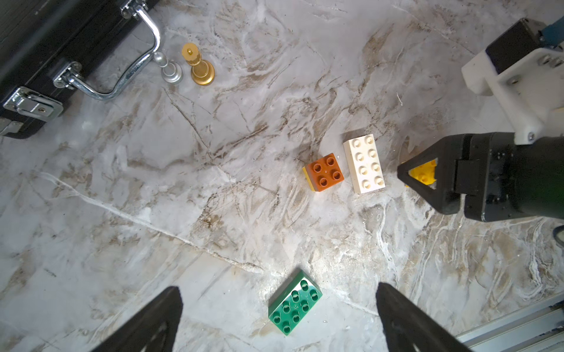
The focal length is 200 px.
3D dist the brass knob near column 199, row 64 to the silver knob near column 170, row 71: 39 millimetres
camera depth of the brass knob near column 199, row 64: 232 millimetres
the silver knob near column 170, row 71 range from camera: 240 millimetres
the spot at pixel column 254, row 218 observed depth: 256 millimetres
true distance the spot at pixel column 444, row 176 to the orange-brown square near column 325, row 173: 107 millimetres
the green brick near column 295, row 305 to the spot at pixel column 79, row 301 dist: 269 millimetres
